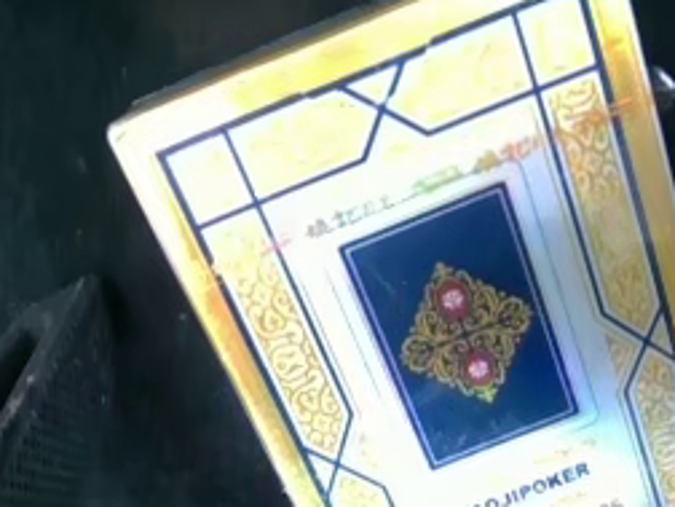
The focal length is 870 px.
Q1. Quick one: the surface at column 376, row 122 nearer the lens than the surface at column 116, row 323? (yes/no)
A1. yes

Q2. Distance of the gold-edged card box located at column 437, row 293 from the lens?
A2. Relative to the camera, the gold-edged card box located at column 437, row 293 sits at a depth of 10.7 cm.

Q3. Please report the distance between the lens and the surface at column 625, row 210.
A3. From the lens, the surface at column 625, row 210 is about 10.7 cm away.

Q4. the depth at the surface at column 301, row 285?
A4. The surface at column 301, row 285 is at a depth of 10.5 cm.

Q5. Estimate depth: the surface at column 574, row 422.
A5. Looking through the camera, the surface at column 574, row 422 is about 11.5 cm away.

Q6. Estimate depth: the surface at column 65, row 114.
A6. The z-distance from the camera to the surface at column 65, row 114 is 11.5 cm.

